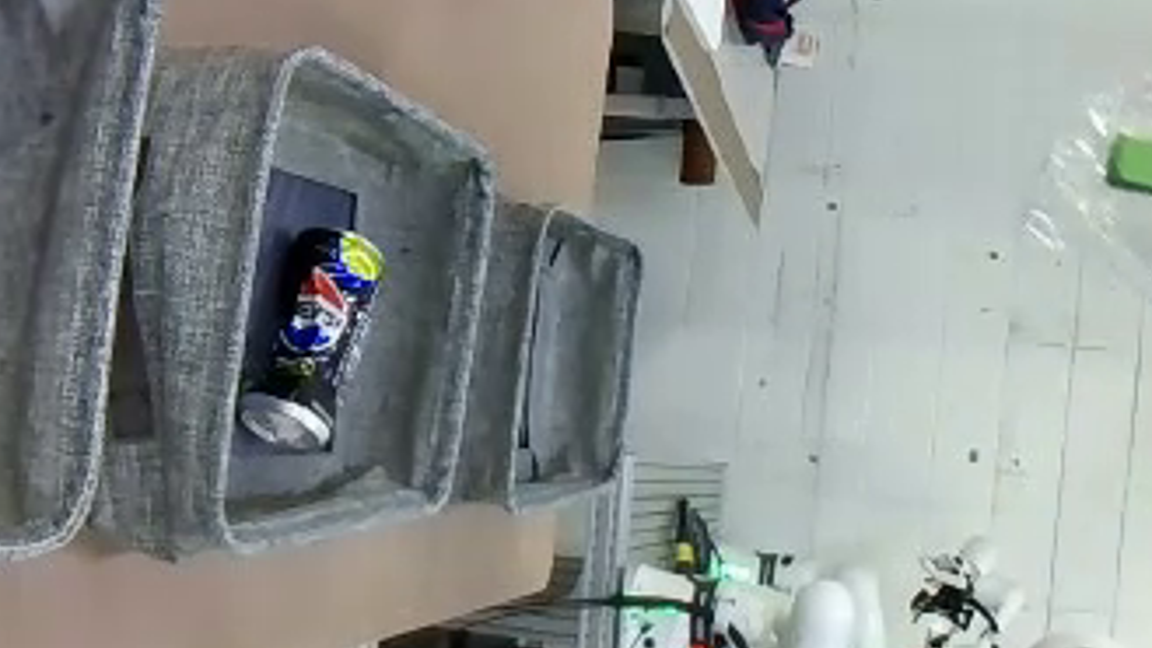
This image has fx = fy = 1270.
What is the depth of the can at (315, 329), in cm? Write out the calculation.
Actual size ≈ 12.2 cm
Edges: (276, 448), (348, 232)
Size in pixels = √((348 − 276)² + (448 − 232)²) = 228 px
Distance = focal length × actual size / size in pixels = 1270 × 12.2 / 228 = 68.0 cm
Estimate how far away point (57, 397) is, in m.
0.410
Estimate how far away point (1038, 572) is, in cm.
352.2
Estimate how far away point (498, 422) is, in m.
0.845
